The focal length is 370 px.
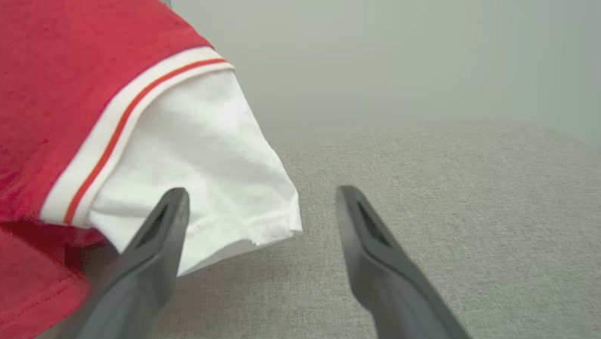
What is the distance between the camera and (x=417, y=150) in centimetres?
41.6

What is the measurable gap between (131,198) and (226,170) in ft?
0.166

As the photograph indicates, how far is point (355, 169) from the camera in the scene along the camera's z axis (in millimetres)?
380

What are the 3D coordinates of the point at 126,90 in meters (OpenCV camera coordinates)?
(-0.083, -0.038, 0.168)

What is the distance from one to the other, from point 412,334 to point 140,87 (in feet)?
0.513

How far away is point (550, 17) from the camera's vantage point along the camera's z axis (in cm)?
75.3

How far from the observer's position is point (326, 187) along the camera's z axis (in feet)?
1.142

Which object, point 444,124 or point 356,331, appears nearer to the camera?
point 356,331

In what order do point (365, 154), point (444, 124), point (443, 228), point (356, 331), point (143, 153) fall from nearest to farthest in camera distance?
point (143, 153) → point (356, 331) → point (443, 228) → point (365, 154) → point (444, 124)

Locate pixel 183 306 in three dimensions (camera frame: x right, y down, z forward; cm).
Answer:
(-7.6, 9.0, 23.5)

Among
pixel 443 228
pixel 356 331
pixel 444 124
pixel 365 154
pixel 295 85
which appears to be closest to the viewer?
pixel 356 331

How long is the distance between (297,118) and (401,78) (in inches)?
8.72

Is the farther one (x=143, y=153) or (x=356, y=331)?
(x=356, y=331)

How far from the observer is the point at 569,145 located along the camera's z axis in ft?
1.426

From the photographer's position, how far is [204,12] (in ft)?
2.197

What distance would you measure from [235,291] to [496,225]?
20.7 centimetres

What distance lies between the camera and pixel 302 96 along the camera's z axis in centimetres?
77.3

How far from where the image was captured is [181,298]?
240mm

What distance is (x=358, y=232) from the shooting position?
0.092 metres

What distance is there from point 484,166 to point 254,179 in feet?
0.908

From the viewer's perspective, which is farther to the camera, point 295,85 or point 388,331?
point 295,85

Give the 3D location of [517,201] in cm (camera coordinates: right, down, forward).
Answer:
(18.0, 2.7, 33.4)
